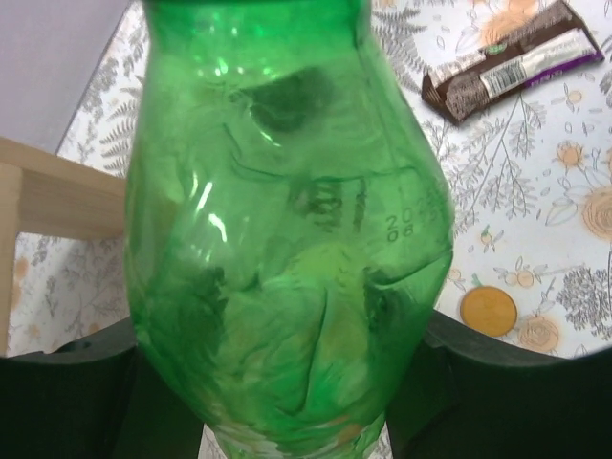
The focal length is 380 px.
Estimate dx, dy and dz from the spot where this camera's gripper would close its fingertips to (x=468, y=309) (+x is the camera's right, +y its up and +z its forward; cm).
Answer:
(13.5, -4.2, 14.5)

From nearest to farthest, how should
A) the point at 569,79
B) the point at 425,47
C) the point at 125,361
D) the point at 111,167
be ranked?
1. the point at 125,361
2. the point at 569,79
3. the point at 425,47
4. the point at 111,167

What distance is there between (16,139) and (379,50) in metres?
0.47

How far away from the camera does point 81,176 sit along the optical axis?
249 mm

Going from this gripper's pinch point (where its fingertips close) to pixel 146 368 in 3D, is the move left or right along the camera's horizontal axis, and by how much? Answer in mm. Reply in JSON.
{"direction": "left", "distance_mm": 30}

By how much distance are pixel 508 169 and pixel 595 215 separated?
70 millimetres

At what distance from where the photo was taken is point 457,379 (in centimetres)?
6.6

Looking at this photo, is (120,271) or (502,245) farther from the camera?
(120,271)

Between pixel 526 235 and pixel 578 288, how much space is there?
2.03 inches

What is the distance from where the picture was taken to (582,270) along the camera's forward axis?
0.28 meters

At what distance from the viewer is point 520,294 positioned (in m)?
0.29

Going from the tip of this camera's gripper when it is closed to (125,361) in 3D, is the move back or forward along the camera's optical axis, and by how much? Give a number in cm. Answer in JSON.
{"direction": "back", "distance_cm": 8.1}

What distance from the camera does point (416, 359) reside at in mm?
88

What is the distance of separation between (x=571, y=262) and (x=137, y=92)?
496 millimetres

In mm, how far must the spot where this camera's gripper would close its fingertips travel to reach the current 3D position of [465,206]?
221

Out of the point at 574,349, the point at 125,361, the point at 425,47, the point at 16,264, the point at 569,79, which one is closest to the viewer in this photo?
the point at 125,361

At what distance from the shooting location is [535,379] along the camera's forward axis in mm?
44

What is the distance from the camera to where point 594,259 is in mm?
277

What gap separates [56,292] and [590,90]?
1.956 feet

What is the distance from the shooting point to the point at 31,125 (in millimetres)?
497

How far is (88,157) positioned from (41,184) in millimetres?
273

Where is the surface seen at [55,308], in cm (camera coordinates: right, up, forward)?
(-30.5, -9.5, 46.7)

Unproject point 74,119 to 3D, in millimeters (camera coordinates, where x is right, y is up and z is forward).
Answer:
(-314, 159, 519)

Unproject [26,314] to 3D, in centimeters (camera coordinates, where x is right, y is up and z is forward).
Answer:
(-35.6, -10.6, 48.5)

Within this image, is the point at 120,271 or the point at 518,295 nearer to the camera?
the point at 518,295

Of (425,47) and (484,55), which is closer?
(484,55)

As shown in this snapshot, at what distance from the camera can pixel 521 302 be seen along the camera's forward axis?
289mm
